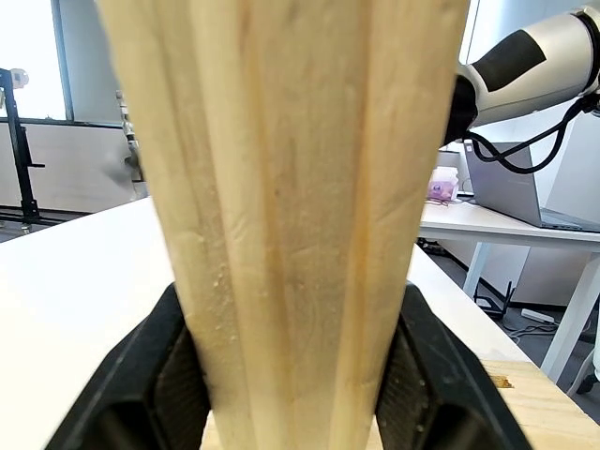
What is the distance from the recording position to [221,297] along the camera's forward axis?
0.055 m

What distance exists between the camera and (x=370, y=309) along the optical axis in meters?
0.055

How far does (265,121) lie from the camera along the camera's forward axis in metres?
0.040

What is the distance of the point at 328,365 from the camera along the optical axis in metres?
0.060

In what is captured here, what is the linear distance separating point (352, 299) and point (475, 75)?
29.3 cm

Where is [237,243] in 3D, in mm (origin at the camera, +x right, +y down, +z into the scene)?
(-11, 0, 50)

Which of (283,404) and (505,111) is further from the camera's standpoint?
(505,111)

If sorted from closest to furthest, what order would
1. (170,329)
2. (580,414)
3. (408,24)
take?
(408,24) < (170,329) < (580,414)

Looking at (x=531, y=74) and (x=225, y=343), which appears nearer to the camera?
(x=225, y=343)

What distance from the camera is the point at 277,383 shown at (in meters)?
0.062

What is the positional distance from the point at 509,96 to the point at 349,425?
12.21 inches

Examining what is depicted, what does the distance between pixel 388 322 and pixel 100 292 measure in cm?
39.1

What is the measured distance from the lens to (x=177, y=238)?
5.2cm

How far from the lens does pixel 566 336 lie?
89.4cm

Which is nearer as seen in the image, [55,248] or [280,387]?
[280,387]

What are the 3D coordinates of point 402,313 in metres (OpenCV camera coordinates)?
(0.022, 0.015, 0.062)

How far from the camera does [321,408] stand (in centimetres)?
6.6

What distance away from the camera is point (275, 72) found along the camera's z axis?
0.038 m

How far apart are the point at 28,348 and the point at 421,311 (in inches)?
13.26

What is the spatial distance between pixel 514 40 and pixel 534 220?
788 millimetres

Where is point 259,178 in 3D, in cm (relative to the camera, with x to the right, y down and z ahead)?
(-0.6, -1.0, 4.5)

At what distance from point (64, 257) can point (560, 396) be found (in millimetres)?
607

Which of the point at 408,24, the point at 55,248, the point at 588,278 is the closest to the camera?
the point at 408,24
